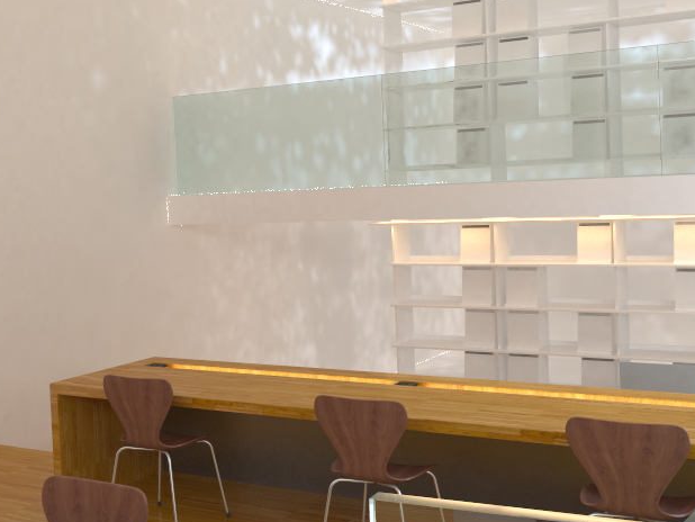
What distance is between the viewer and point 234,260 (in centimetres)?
839

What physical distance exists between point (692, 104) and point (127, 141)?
387cm

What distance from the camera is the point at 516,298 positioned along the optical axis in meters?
7.64

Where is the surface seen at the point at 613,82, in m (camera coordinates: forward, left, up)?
(6.00, -1.59, 1.07)

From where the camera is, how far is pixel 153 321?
24.6 ft

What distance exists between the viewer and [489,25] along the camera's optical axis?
7552mm

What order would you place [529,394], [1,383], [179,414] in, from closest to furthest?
[529,394], [179,414], [1,383]

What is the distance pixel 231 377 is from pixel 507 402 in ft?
4.53

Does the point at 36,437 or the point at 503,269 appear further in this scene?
the point at 503,269

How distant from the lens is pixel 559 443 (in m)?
3.51

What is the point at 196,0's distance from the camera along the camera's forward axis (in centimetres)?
792

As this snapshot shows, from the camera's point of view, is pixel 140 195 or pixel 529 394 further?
pixel 140 195

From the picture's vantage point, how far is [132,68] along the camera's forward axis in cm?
726

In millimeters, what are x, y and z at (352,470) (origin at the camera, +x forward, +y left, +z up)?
(3796, -18, -787)

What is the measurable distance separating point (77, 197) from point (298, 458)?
112 inches

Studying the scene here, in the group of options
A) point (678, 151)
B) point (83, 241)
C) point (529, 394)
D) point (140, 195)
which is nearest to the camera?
point (529, 394)

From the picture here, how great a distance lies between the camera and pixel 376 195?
6.73 metres

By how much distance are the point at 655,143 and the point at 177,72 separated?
146 inches

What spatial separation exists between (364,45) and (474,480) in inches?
266

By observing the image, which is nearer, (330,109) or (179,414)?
(179,414)

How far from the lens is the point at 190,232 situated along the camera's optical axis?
25.8ft

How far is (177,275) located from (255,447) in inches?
116

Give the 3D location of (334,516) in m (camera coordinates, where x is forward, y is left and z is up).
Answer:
(4.53, 0.06, -1.15)
